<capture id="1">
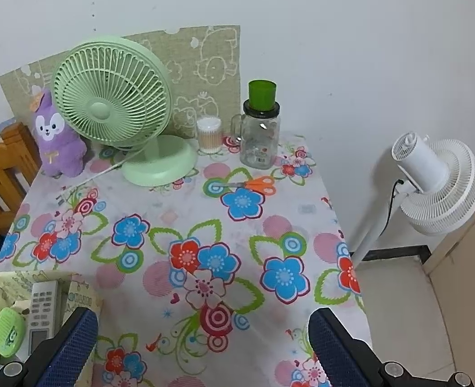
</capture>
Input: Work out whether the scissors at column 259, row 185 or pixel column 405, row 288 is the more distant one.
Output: Pixel column 405, row 288
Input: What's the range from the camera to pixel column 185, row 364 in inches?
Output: 12.6 inches
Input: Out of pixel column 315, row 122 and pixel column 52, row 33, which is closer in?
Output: Pixel column 52, row 33
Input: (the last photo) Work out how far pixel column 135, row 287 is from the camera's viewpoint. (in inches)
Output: 15.8 inches
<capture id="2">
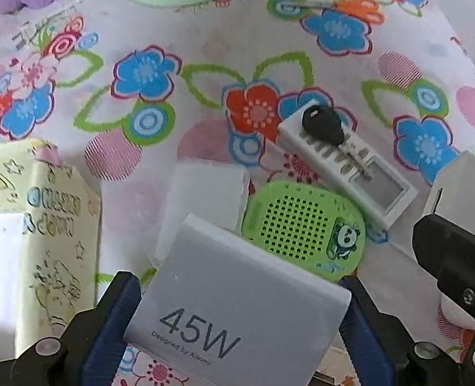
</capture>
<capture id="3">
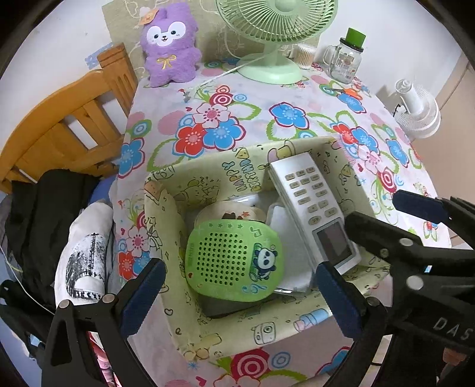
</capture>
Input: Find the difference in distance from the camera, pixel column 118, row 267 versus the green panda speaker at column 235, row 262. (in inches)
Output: 2.1 inches
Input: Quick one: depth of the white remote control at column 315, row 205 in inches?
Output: 5.9 inches
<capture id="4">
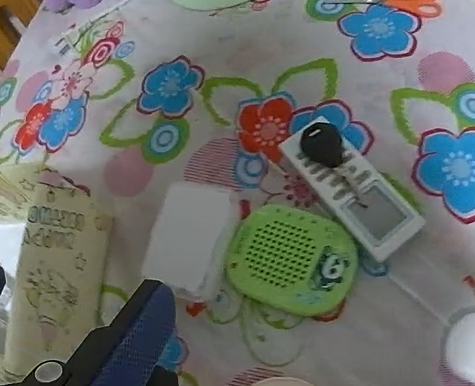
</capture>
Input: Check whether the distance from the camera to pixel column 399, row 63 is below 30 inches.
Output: Yes
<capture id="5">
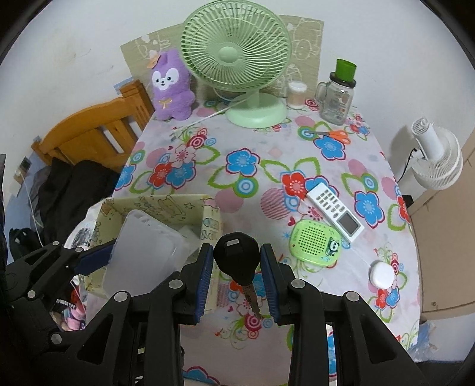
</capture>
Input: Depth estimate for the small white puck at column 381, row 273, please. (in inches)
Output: 8.8 inches
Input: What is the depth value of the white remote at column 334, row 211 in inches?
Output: 11.4 inches
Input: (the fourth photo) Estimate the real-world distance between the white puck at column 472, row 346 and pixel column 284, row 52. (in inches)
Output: 12.2 inches
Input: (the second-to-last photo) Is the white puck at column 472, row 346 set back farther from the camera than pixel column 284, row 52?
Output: No
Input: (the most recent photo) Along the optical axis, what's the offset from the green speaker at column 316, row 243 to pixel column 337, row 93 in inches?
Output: 2.7 inches
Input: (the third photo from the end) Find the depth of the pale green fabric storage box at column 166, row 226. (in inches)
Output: 6.1 inches
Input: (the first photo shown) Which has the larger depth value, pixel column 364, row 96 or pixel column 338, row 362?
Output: Pixel column 364, row 96
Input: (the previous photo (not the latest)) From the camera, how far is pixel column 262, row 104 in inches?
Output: 14.4 inches
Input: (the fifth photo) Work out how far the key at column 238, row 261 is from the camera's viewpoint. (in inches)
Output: 4.6 inches
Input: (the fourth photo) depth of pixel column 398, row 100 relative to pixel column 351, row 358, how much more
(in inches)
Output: 2.9 inches
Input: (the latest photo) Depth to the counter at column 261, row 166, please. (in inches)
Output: 14.6 inches
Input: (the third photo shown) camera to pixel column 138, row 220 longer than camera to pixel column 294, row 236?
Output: Yes
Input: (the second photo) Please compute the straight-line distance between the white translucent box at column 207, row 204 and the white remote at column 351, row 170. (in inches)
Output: 4.5 inches
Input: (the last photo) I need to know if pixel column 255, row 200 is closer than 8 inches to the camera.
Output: No
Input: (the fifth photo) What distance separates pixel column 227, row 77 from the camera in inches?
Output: 11.5 inches
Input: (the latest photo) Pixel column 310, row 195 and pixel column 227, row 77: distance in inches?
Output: 10.8 inches
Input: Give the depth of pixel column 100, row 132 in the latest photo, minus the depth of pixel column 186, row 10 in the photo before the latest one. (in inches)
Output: 5.6 inches
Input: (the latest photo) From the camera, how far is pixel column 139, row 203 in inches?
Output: 10.1 inches
